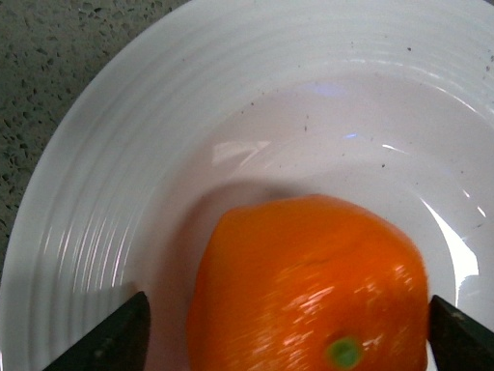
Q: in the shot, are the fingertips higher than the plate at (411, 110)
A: No.
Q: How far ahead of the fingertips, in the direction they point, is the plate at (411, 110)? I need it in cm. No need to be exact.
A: That'd be 6 cm.
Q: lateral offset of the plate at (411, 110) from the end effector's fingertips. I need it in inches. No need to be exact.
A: About 2 in right, I think.
